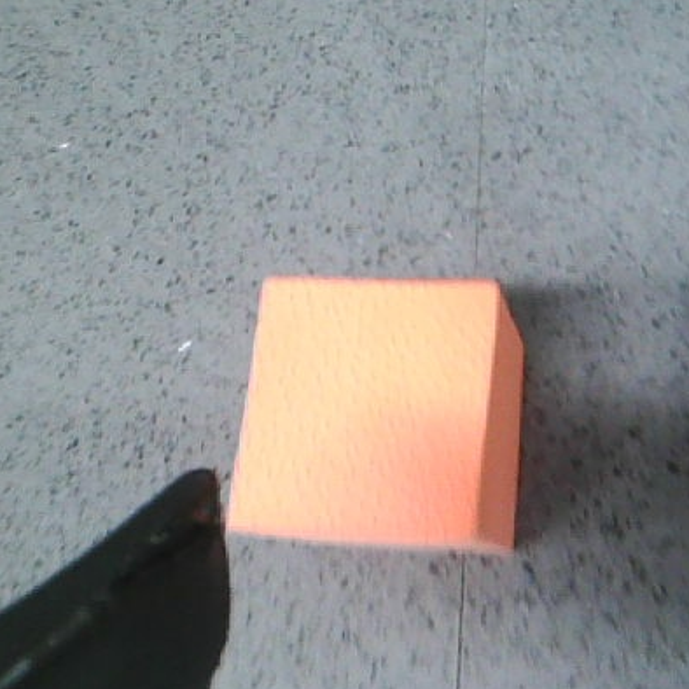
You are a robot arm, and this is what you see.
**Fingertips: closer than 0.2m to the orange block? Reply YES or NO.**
YES

